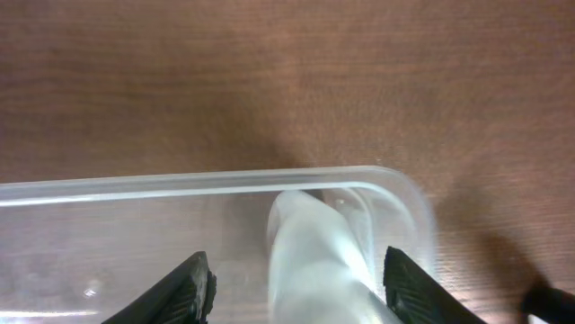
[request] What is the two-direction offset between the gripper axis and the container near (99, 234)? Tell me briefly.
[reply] Shift 11.4cm left and 4.4cm down.
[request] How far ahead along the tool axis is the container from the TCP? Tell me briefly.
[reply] Roughly 7.0cm.
